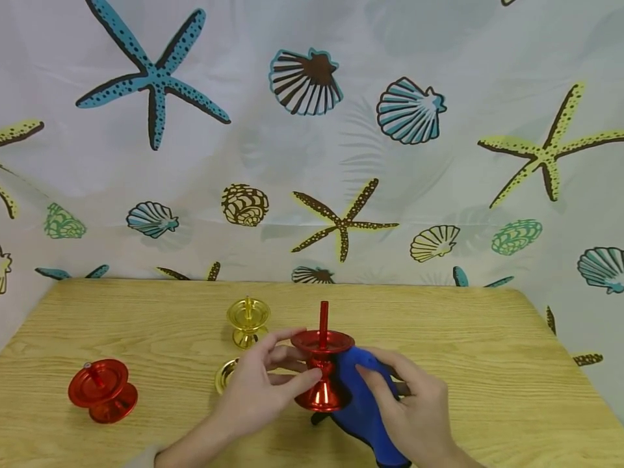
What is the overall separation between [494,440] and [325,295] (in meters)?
0.36

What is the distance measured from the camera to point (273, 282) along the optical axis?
74.4 centimetres

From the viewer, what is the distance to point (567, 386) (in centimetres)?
59.8

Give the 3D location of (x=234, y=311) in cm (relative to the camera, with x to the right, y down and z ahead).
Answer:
(-12.9, 14.3, 57.1)

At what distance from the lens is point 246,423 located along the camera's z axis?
33.1 cm

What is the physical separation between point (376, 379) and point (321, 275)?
0.37m

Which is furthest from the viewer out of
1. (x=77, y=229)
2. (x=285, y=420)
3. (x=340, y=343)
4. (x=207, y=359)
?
(x=77, y=229)

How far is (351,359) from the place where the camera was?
0.37m

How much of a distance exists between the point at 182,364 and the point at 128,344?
11.2 cm

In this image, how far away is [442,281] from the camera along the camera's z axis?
0.76m

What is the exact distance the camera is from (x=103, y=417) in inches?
19.36

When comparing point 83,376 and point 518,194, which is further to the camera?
point 518,194

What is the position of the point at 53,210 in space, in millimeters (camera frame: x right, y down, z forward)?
(-454, -45, 583)

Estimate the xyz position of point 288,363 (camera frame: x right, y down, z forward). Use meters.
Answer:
(-0.029, 0.176, 0.426)

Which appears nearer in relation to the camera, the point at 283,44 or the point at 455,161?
the point at 283,44

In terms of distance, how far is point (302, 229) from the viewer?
0.63m

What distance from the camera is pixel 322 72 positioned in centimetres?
43.4

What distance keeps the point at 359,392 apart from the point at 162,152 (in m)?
0.45

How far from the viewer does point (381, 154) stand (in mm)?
526

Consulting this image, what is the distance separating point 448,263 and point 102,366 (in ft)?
2.10

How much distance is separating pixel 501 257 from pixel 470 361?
0.24 meters

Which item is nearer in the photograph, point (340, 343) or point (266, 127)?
point (340, 343)

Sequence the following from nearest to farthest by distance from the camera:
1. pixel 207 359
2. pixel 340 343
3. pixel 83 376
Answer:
pixel 340 343 < pixel 83 376 < pixel 207 359
